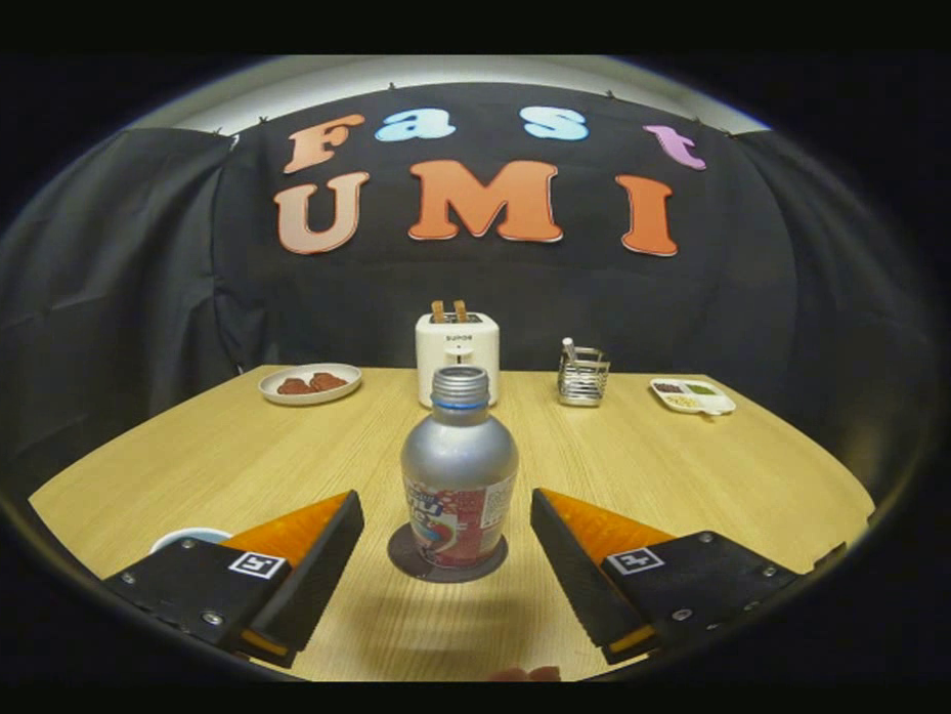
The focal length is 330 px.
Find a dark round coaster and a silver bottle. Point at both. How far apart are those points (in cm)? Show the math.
Dark round coaster: pixel (438, 574), depth ≈ 22.8 cm
Silver bottle: pixel (460, 471), depth ≈ 17.2 cm
Difference across the image ≈ 13.2 cm
Depth difference = 22.8 - 17.2 = 5.6 cm
Distance = √(difference across the image² + depth difference²) = √(13.2² + 5.6²) = 14.3 cm
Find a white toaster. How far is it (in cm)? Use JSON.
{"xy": [458, 353], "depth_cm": 54.7}
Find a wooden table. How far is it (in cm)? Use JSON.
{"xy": [694, 471], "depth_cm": 31.2}
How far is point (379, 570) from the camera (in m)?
0.232
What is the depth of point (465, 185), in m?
0.687
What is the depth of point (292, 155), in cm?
71.9
